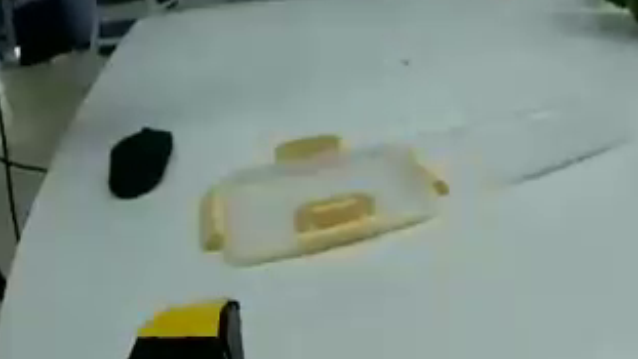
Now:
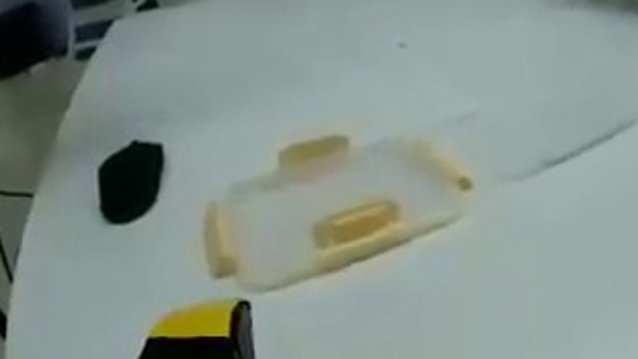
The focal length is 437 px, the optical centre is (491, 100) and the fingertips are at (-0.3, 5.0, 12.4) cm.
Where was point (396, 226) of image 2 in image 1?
[372, 219]
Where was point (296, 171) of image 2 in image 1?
[289, 165]
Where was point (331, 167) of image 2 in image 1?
[321, 164]
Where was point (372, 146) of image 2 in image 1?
[366, 149]
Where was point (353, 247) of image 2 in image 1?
[332, 233]
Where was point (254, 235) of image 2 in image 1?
[243, 216]
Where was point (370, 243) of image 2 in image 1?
[347, 231]
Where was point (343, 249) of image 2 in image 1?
[323, 234]
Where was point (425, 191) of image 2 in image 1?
[405, 191]
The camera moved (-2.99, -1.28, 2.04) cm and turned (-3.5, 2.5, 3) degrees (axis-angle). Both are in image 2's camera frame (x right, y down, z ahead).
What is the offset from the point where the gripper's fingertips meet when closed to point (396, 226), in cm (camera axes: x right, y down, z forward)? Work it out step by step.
In image 1: (372, 219)
Lens distortion: small
Without the rotation = (372, 219) rotated by (3.5, -2.5, -3) degrees = (359, 199)
Shift in x = 359 - 396 = -37 px
Pixels from centre = 359 - 491 = -132 px
Depth = (focal length * move right - pixels from centre * move ahead) / shift = (437 * (-2.99) - (-132) * 2.04) / (-37) = (-1306.63 - (-269.28)) / (-37) = -1037.35 / (-37) = 28.0 cm
Right of the camera ~ -6.4 cm
Down from the camera ~ 8.5 cm
Offset = (right, down, depth) - fingertips = (-6.4, 8.5, 28.0) - (-0.3, 5.0, 12.4) = (-6.1, 3.5, 15.6) cm
If I closed now, would that point be between the fingertips? no
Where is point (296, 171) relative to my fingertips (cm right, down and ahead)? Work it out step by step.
In image 1: (289, 165)
Lens distortion: too large to triangulate
Depth ~ 32.1 cm
Right of the camera ~ -15.6 cm
Down from the camera ~ 5.6 cm
Offset = (right, down, depth) - fingertips = (-15.6, 5.6, 32.1) - (-0.3, 5.0, 12.4) = (-15.3, 0.6, 19.7) cm
If I closed now, would that point be between the fingertips? no
